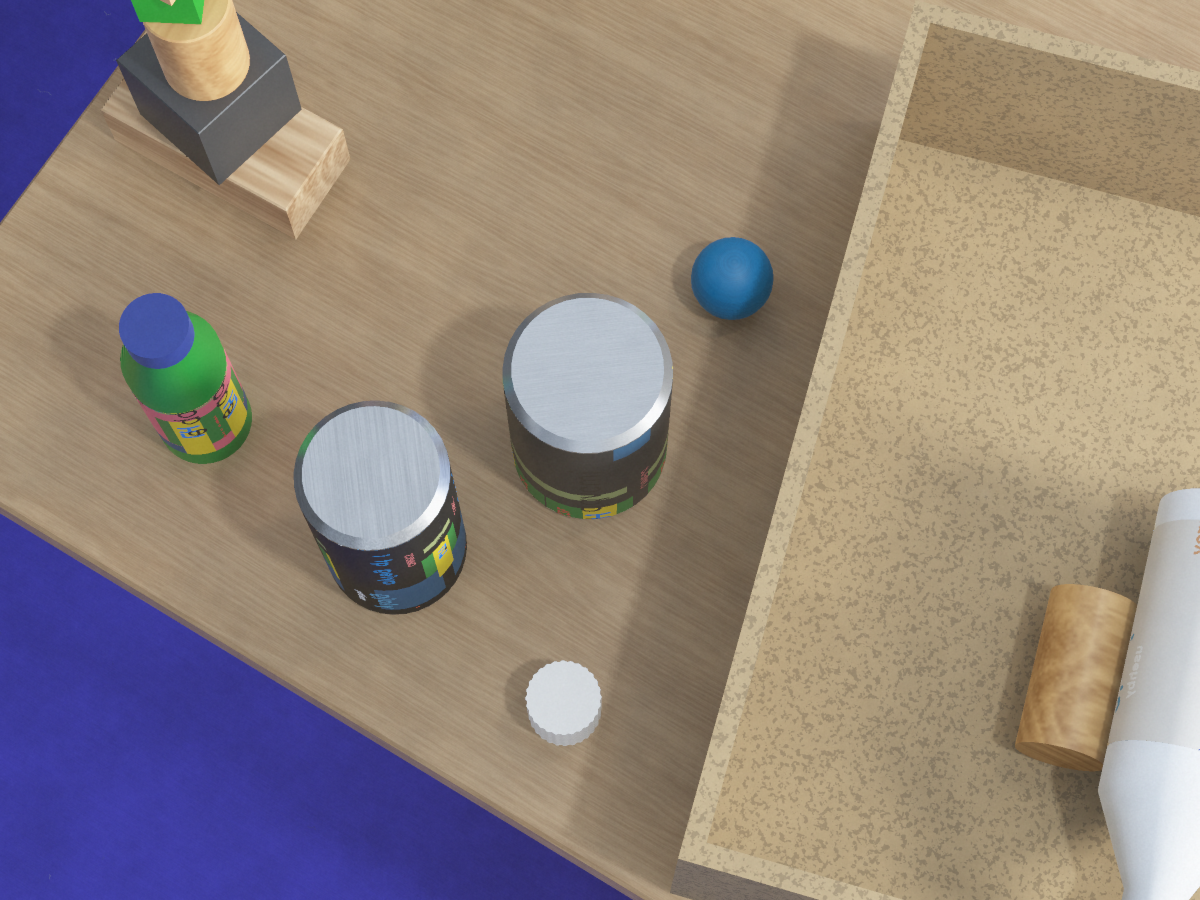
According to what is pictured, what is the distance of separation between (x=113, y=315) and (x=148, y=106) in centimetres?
10.6

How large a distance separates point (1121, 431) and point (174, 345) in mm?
448

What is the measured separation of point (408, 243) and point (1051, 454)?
33.0cm

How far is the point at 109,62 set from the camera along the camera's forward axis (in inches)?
77.32

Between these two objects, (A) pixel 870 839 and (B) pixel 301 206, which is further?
(B) pixel 301 206

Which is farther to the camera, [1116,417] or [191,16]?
[1116,417]

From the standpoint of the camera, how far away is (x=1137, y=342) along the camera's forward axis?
1.047m

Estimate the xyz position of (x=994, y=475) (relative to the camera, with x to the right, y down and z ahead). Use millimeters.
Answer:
(188, 12, 1026)

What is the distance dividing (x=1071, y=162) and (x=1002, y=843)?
332 mm

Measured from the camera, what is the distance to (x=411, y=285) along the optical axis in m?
1.061

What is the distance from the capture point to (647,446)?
948mm

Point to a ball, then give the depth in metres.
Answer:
[732, 278], 1.020 metres

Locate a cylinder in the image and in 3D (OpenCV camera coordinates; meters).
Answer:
(202,52), at (-0.175, -0.175, 0.949)

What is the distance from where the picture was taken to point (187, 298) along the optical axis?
1059mm

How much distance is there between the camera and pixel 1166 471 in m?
1.027

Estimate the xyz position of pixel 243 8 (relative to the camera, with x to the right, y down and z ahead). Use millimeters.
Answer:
(-183, -227, 1109)

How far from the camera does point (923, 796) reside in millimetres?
979

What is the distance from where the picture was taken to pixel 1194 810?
90.7cm
